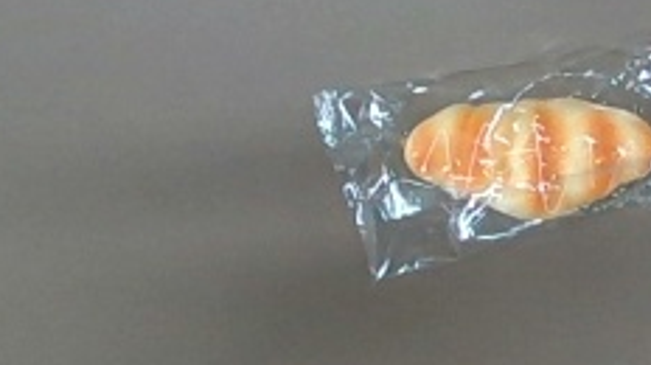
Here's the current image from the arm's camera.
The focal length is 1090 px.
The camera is 0.585 m above the table.
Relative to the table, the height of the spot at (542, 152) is 0.028 m.
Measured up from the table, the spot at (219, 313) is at 0.000 m.
